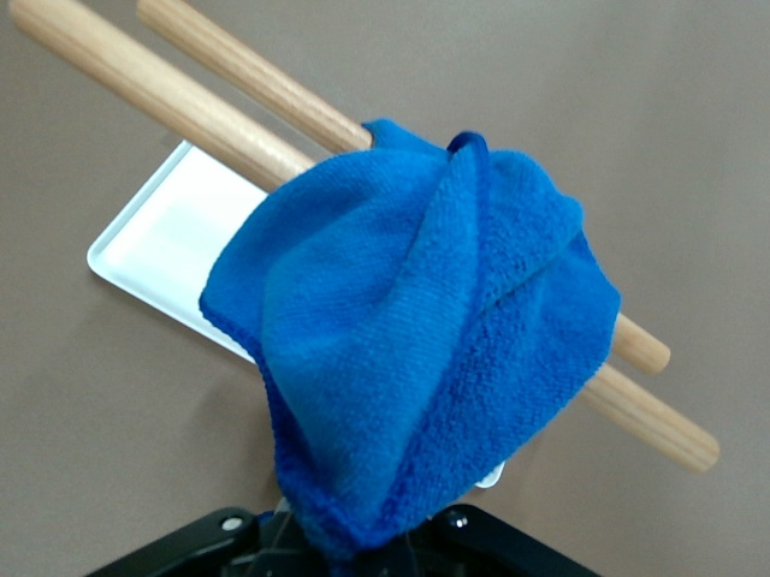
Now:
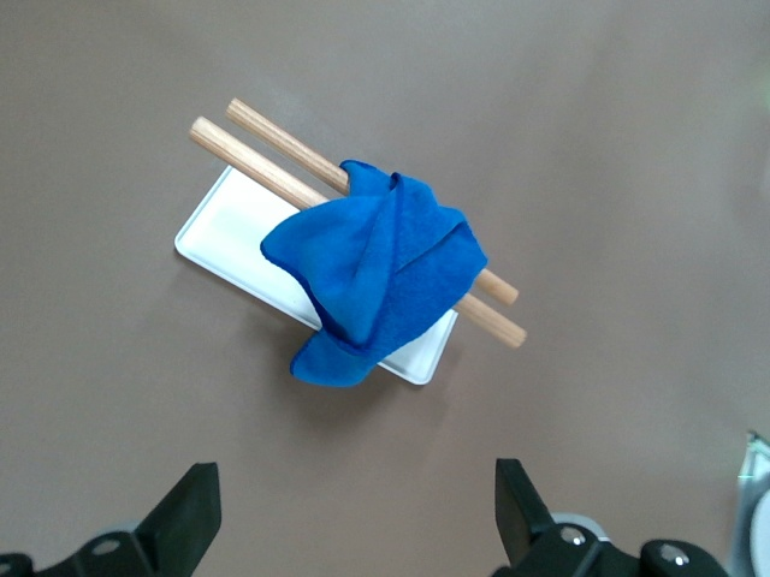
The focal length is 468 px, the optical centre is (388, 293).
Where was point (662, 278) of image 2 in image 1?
out of view
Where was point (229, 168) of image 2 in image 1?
[182, 145]
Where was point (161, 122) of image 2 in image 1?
hidden
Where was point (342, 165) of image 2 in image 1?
[358, 122]
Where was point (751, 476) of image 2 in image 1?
out of view
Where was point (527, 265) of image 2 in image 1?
[631, 291]
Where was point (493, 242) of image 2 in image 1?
hidden
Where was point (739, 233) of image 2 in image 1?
out of view
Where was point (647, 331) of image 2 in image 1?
out of view
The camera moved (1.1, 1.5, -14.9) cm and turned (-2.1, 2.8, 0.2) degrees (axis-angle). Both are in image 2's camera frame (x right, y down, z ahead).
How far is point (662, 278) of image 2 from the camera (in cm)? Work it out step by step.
In image 1: out of view, so can't triangulate
Depth by eye ≈ 55.3 cm
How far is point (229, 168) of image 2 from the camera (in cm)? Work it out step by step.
In image 1: (182, 145)
Lens distortion: small
Without the rotation = (182, 145) rotated by (2.1, -2.8, -0.2) degrees = (151, 123)
Parallax in x = 151 - 229 = -78 px
Pixels from centre = 151 - 388 = -237 px
Depth = (focal length * move right - pixels from centre * move ahead) / parallax = (468 * 1.1 - (-237) * (-14.9)) / (-78) = (514.8 - 3531.3) / (-78) = -3016.5 / (-78) = 38.7 cm
